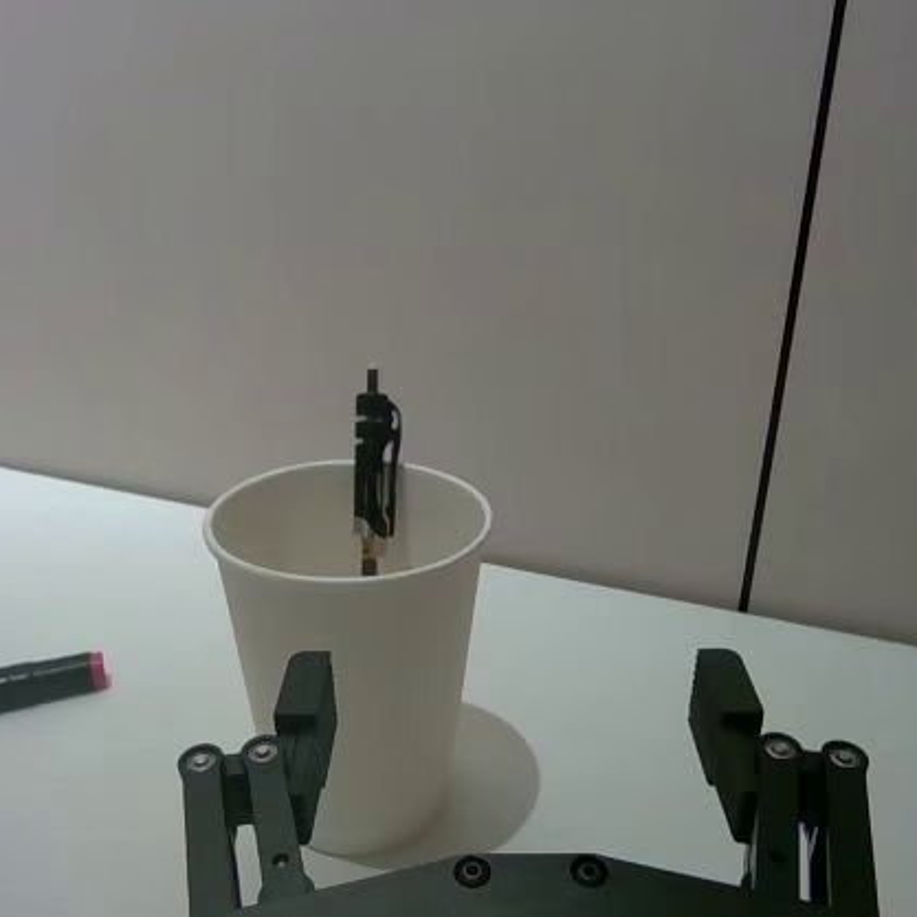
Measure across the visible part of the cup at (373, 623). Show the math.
Real size ≈ 12.7 cm
Opposite edges: (331, 462), (426, 823)
Apparent size = √((426 − 331)² + (823 − 462)²) = 373 px
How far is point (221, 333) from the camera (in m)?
0.491
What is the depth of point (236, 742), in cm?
34.1
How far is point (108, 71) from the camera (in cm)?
45.2
